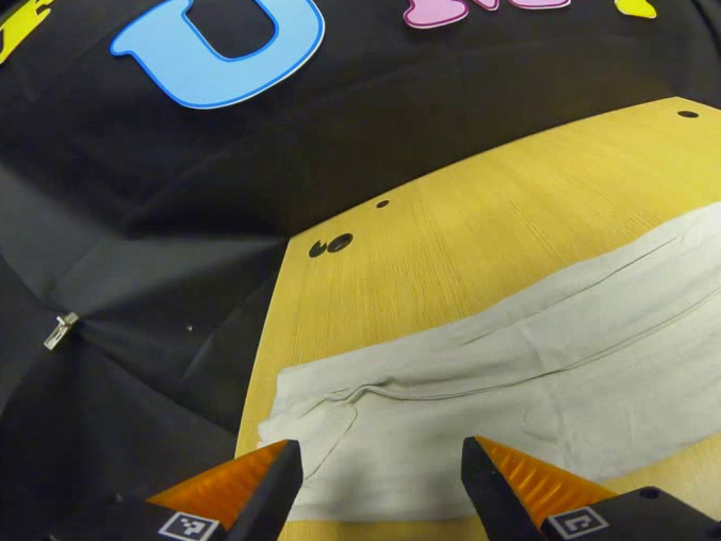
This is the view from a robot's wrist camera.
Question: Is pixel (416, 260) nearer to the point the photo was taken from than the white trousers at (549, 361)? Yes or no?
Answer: no

